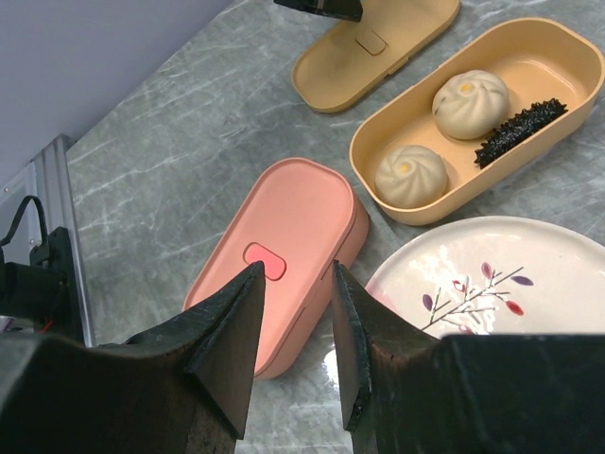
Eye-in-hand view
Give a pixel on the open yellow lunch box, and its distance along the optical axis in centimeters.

(539, 71), 31.0 cm

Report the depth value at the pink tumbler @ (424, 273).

I don't see the pink tumbler anywhere in the frame.

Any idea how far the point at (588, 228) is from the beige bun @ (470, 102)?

12.6 cm

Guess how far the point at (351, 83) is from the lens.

39.2 cm

